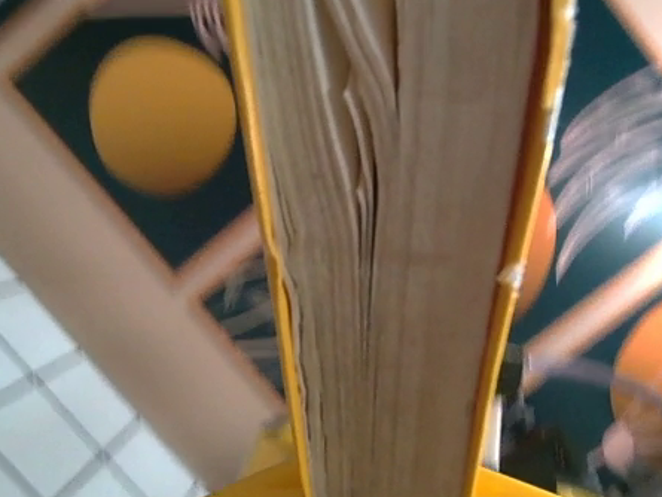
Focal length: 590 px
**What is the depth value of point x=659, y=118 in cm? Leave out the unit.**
67.7

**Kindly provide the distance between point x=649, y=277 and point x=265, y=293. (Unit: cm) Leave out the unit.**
47.5

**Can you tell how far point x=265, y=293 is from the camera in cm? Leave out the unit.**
74.3

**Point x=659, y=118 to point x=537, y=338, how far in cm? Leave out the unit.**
29.9

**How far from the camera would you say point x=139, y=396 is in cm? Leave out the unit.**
70.9

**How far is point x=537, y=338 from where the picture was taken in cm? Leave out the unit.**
71.9

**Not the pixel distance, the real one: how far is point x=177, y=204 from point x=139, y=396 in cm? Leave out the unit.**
23.7

